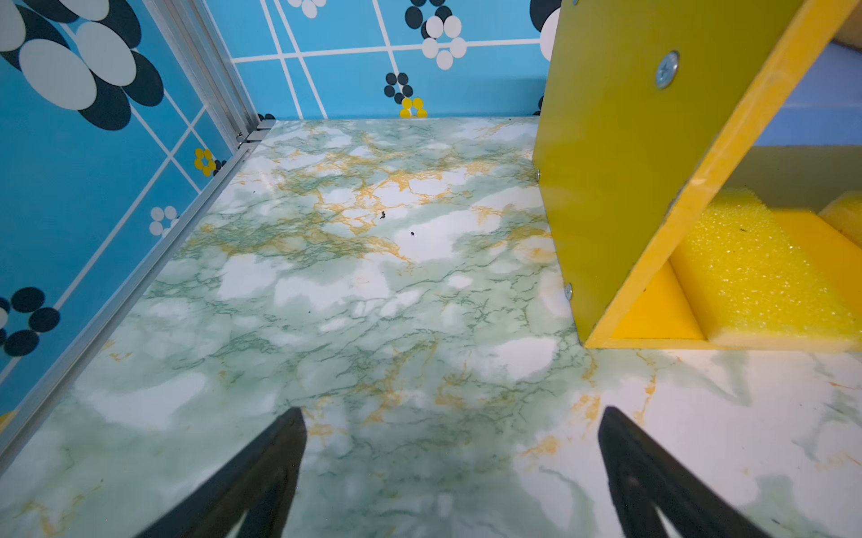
Operator: how far is the hand from the yellow sponge near (764, 303) at the finger tips
[A] 9.2 cm
[B] 20.2 cm
Robot: [B] 20.2 cm
